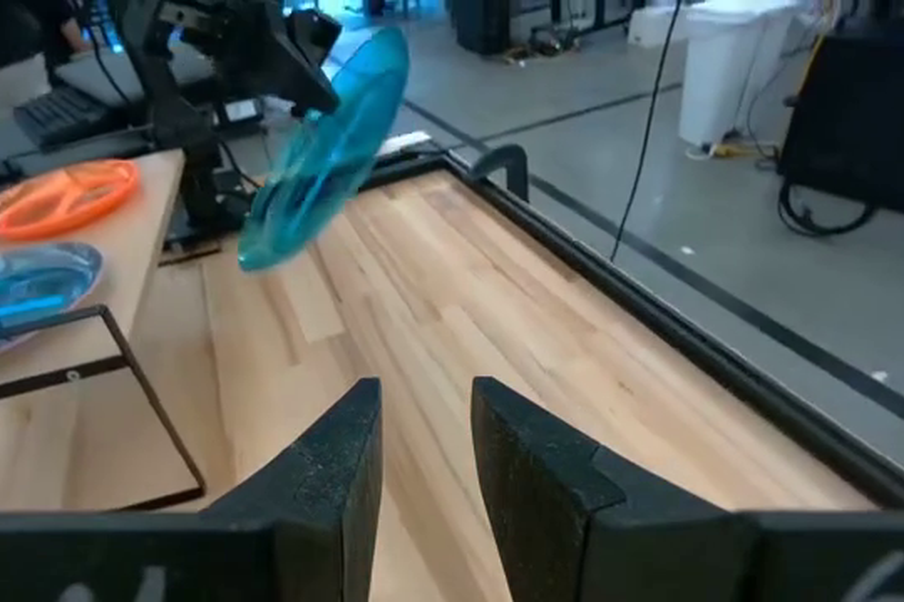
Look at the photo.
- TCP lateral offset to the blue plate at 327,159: left: 4.4 centimetres
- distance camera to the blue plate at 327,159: 33.3 centimetres
